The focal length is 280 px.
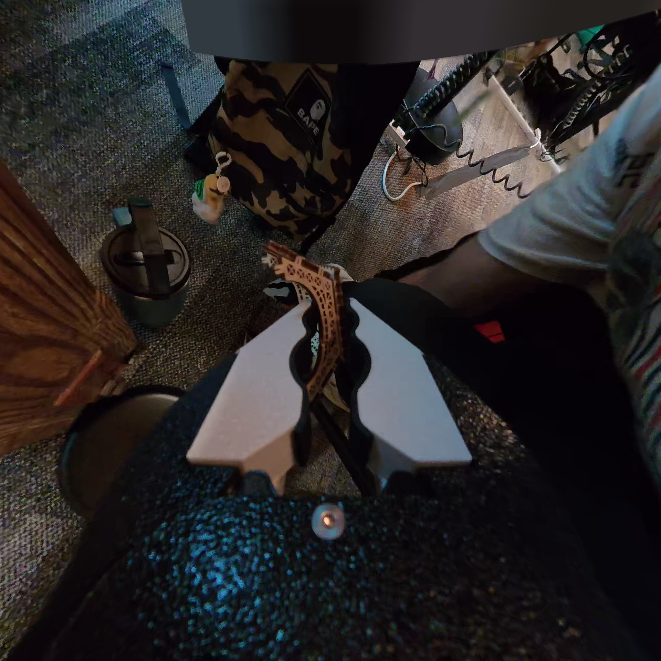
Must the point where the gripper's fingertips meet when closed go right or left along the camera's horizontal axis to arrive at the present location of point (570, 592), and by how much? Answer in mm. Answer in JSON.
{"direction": "right", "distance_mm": 39}

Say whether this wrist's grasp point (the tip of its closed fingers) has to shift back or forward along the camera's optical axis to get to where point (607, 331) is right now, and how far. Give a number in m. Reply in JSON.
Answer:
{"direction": "forward", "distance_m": 0.085}

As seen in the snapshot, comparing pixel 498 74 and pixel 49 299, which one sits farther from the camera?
pixel 498 74

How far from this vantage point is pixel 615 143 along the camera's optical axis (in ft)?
0.74

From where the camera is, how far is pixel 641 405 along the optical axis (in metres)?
0.18

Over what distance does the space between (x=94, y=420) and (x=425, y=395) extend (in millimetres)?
618

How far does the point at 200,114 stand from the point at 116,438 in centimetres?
80.5

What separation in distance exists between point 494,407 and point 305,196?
0.48m

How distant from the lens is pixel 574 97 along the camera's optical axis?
183.0 centimetres

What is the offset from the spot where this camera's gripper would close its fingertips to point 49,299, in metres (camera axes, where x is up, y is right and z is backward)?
(0.008, -0.203, -0.048)

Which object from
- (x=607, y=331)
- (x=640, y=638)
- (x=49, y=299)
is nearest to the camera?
(x=640, y=638)

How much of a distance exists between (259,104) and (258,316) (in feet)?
1.39

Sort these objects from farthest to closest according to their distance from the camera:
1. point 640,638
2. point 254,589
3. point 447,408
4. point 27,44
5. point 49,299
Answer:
1. point 27,44
2. point 49,299
3. point 640,638
4. point 447,408
5. point 254,589

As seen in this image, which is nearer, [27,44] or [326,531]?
[326,531]

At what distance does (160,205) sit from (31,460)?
544 millimetres

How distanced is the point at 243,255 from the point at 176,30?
2.099 ft

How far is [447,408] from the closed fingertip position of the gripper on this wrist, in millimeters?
90

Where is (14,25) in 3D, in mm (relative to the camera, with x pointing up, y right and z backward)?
(622, -644, -565)

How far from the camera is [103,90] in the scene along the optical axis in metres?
0.63

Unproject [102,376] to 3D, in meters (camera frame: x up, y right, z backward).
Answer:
(-0.072, -0.352, -0.428)

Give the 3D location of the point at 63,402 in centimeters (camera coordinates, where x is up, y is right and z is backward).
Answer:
(-9.2, -34.0, -35.3)

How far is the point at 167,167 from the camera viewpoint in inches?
26.09

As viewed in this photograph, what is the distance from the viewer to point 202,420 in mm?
73

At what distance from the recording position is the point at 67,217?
1.797 ft

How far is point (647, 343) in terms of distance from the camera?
0.19 metres

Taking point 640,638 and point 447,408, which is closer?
point 447,408

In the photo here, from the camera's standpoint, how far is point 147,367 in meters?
0.56
